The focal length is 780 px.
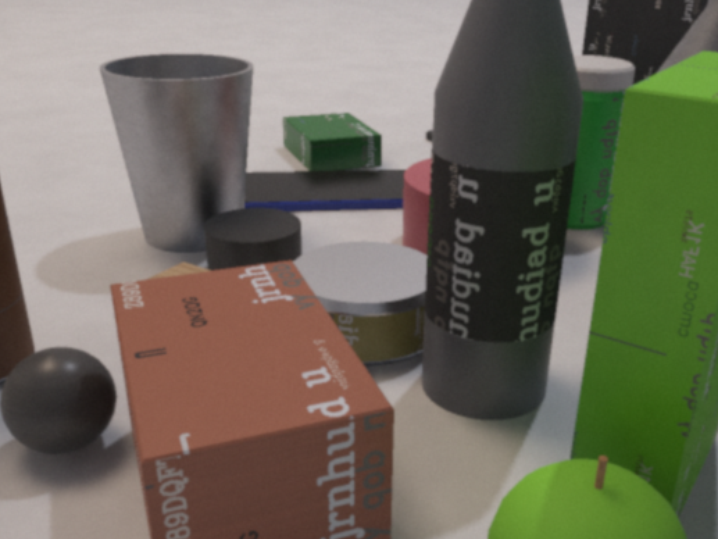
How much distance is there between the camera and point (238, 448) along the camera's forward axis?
8.69 inches

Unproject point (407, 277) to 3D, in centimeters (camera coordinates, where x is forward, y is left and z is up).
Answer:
(40.0, -2.5, -0.4)

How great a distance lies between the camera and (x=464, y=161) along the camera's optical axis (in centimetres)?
30.3

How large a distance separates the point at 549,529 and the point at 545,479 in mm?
19

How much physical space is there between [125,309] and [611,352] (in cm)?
17.3

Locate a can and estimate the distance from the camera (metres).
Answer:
(371,296), 0.379 metres

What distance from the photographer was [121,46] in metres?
1.24

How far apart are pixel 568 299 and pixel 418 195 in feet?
0.37

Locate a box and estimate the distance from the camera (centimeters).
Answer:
(332, 142), 66.7 centimeters

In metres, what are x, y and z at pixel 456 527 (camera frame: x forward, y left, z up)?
(0.284, -0.036, -0.095)

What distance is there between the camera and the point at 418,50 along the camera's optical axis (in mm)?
1270

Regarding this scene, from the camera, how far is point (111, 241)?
53.3cm

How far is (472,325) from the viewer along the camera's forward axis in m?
0.33

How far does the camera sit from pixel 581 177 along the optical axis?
0.54 meters

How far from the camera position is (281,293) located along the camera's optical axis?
304 mm
